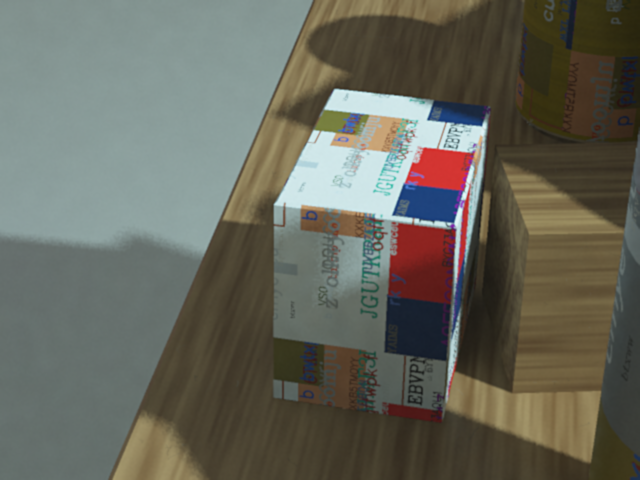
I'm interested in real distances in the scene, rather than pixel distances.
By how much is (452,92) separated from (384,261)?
235 millimetres

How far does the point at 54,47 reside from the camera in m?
2.69

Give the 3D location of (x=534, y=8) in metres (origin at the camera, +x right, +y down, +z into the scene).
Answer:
(0.083, -0.090, 0.569)

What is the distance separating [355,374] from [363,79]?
0.24m

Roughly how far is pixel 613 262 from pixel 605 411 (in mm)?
90

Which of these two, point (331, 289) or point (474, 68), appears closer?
point (331, 289)

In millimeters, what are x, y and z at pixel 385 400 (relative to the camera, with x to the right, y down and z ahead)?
(19, 47, 426)

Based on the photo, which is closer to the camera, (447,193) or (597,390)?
(447,193)

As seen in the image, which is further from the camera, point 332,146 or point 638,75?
point 638,75

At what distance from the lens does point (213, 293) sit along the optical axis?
1.589 ft

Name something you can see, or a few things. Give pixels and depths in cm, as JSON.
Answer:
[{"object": "box", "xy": [379, 254], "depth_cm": 40.2}]

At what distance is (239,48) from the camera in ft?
8.87

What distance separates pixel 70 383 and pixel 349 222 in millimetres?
1453

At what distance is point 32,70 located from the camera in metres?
2.60

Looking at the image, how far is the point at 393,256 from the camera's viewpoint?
40.1 cm

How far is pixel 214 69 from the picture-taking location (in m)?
2.62

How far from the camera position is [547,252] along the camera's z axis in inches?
16.33

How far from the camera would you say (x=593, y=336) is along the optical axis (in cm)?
43.1
